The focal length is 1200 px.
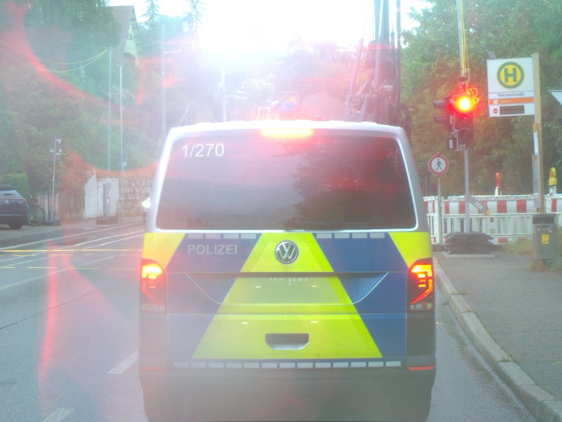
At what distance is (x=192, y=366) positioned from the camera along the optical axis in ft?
23.0

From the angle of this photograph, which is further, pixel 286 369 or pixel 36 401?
pixel 36 401

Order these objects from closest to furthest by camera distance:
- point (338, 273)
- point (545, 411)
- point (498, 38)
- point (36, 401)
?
point (338, 273) → point (545, 411) → point (36, 401) → point (498, 38)

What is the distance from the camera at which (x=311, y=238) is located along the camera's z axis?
6.98m

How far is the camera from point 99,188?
155 ft

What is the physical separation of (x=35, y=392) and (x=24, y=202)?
28339mm

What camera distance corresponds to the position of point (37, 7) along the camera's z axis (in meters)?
48.6

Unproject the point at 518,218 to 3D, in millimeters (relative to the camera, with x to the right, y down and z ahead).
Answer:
(4738, 160, 23969)

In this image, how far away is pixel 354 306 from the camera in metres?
7.00

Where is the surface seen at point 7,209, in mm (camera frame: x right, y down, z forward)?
(-8299, -44, 36545)

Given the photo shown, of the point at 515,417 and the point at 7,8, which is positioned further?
the point at 7,8

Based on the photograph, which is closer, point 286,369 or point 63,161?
point 286,369

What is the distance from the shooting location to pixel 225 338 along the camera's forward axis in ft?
23.1

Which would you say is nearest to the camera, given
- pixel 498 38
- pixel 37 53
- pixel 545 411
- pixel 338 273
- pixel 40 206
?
pixel 338 273

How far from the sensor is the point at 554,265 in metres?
18.9

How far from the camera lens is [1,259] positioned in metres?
23.7

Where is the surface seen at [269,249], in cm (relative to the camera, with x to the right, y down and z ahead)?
(-7, 22, 700)

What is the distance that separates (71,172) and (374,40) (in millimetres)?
19935

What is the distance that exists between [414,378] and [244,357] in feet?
3.26

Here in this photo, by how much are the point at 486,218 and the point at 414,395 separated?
17489 millimetres

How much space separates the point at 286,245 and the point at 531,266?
14.0 meters

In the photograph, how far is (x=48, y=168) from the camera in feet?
139

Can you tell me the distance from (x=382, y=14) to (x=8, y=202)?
87.1 ft
